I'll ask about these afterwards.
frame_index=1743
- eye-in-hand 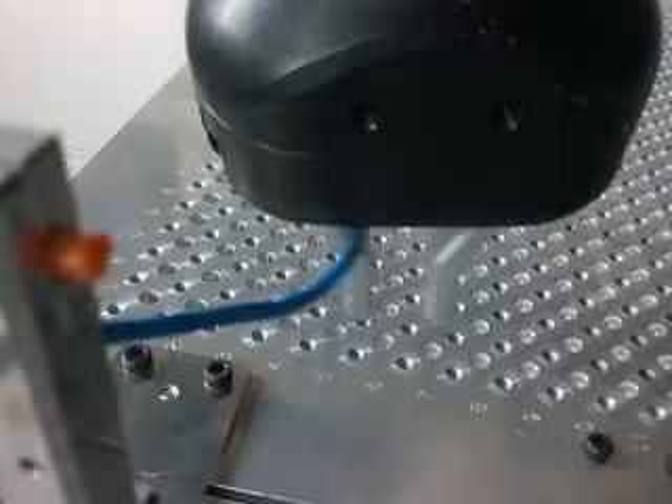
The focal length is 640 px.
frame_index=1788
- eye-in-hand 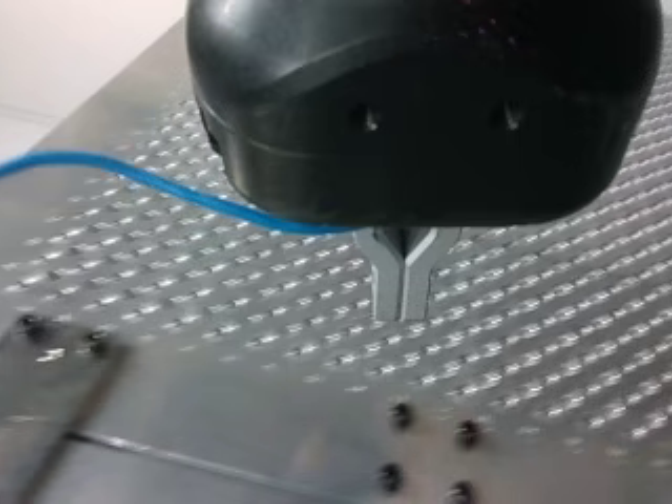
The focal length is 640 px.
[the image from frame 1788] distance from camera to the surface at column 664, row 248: 41 cm
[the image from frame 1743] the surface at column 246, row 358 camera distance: 25 cm
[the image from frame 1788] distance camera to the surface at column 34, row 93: 161 cm
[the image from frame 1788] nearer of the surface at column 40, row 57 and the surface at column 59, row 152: the surface at column 59, row 152
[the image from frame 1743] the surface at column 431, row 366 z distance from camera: 26 cm
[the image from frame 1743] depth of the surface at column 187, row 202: 33 cm
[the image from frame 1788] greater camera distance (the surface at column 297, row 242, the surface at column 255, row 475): the surface at column 297, row 242
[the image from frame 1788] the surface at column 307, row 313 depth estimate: 32 cm
